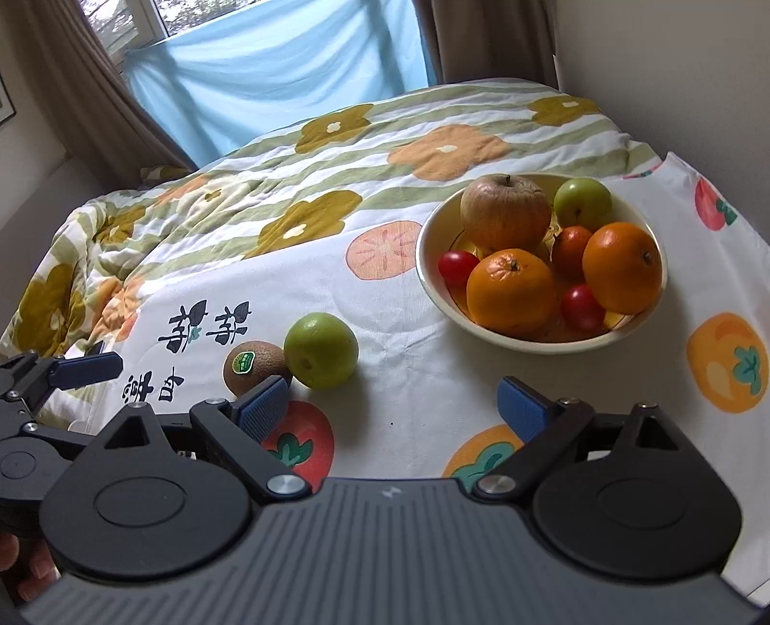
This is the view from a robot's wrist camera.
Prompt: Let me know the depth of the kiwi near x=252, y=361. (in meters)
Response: 0.243m.

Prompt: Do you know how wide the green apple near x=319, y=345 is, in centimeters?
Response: 5.3cm.

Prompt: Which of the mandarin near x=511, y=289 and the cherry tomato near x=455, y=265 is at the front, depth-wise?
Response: The mandarin.

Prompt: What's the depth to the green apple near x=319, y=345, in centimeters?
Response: 23.0cm.

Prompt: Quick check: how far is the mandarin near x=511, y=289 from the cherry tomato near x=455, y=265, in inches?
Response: 2.6in.

